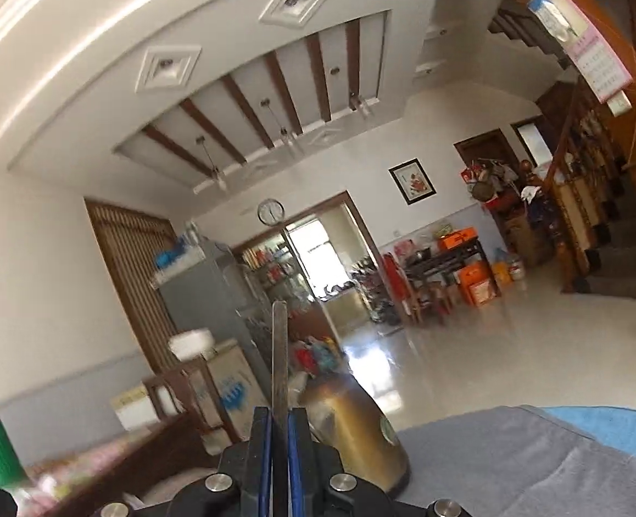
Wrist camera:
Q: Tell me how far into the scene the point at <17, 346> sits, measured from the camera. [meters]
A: 1.183 m
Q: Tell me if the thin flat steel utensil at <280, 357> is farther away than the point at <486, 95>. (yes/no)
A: no
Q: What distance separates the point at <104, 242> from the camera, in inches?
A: 96.1 in
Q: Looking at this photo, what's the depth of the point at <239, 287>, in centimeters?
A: 330.5 cm
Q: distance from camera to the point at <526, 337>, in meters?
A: 2.141 m
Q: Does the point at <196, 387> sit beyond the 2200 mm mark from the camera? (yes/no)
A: no
